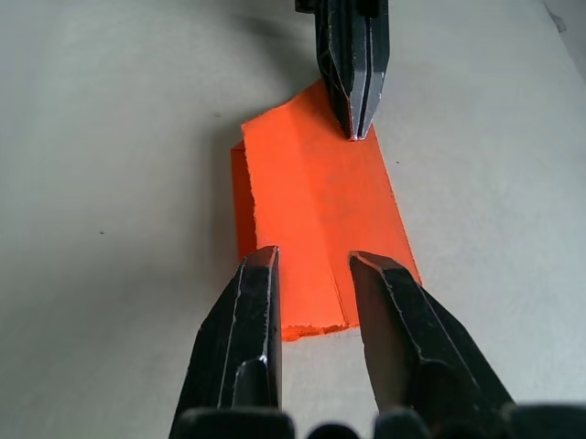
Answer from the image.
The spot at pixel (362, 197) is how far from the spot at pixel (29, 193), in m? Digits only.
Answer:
0.122
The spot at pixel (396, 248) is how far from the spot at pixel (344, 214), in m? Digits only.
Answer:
0.026
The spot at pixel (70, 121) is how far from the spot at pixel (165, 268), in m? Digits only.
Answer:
0.067
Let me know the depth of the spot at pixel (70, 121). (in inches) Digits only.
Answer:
5.1
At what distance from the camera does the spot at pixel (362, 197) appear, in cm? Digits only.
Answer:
15.4
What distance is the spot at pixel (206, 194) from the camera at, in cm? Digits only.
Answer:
13.3
